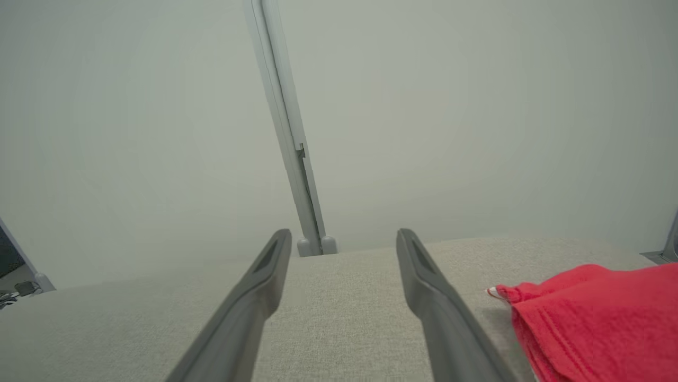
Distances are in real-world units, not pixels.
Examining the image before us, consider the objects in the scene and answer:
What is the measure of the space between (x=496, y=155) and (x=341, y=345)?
1.962ft

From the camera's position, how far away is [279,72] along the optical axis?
0.599 meters

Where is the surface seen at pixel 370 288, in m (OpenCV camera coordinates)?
(0.038, 0.093, 0.315)

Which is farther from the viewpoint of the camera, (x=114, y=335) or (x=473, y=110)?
(x=473, y=110)

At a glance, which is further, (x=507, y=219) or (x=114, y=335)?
(x=507, y=219)

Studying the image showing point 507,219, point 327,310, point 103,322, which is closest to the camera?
point 327,310

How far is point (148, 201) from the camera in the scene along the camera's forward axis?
2.407ft

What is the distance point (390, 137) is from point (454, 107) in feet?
0.515

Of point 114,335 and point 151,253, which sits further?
point 151,253

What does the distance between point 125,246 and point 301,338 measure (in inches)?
32.55

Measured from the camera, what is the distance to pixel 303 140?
2.120ft

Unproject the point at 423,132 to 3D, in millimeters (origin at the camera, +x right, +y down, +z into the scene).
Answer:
(202, -186, 619)

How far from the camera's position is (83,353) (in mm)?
290

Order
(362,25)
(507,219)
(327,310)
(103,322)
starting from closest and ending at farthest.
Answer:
(327,310) < (103,322) < (362,25) < (507,219)

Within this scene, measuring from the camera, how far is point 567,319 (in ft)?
0.605

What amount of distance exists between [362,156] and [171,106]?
19.21 inches

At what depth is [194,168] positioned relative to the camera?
27.20 inches

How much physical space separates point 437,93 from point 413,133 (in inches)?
3.88

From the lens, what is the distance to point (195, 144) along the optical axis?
66.7cm

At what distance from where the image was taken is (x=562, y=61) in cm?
54.4

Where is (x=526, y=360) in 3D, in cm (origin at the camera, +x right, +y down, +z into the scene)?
(15.0, 11.9, 20.2)

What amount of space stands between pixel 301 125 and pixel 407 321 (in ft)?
1.701

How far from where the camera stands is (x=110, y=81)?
0.622 meters
